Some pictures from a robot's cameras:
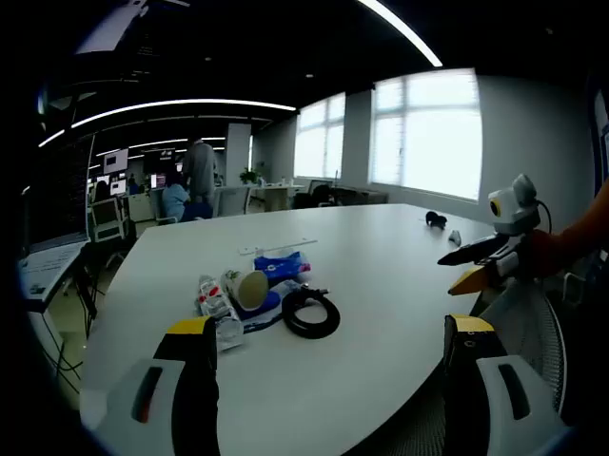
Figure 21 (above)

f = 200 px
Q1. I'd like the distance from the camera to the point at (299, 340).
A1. about 0.288 m

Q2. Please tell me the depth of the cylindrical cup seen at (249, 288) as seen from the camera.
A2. about 0.324 m

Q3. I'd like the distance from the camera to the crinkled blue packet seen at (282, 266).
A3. about 0.474 m

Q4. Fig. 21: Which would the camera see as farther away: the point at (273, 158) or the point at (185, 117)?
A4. the point at (273, 158)

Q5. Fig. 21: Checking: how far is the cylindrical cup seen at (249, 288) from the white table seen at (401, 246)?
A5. about 0.599 m

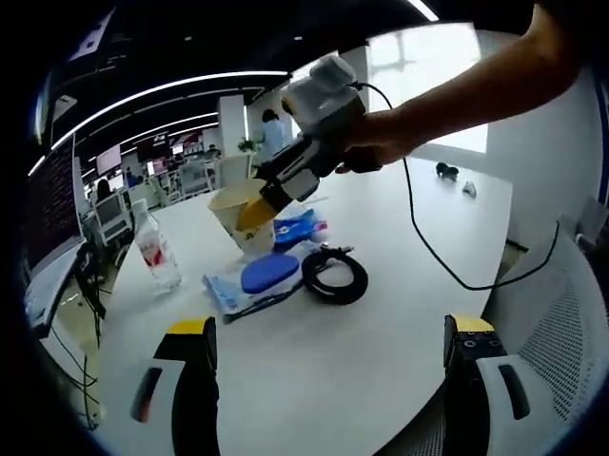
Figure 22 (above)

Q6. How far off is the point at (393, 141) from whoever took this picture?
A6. about 0.190 m

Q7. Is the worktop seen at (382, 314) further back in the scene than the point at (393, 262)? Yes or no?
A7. no

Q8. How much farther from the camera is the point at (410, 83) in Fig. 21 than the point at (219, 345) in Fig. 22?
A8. 1.959 m

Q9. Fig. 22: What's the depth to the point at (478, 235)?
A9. about 0.414 m

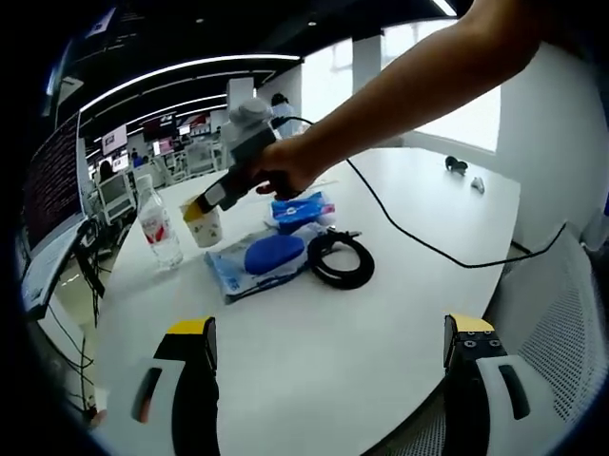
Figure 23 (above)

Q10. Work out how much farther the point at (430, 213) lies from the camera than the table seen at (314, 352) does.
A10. about 0.284 m

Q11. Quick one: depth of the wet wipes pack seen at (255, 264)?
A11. about 0.299 m

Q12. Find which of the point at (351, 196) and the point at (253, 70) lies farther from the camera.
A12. the point at (253, 70)

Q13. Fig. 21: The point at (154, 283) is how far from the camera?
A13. about 0.367 m

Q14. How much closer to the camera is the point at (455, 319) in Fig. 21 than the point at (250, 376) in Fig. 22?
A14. 0.084 m

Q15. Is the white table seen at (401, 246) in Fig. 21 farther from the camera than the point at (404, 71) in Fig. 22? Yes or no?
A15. no

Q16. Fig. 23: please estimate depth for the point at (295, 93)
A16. about 4.035 m

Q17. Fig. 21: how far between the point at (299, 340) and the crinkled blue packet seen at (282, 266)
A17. about 0.215 m

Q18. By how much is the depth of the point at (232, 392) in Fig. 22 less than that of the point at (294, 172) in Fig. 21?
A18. 4.676 m

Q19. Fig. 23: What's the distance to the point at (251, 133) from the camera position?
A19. about 0.224 m

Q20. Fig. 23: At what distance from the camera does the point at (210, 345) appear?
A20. about 0.079 m

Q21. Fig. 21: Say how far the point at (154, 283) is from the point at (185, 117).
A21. about 5.565 m

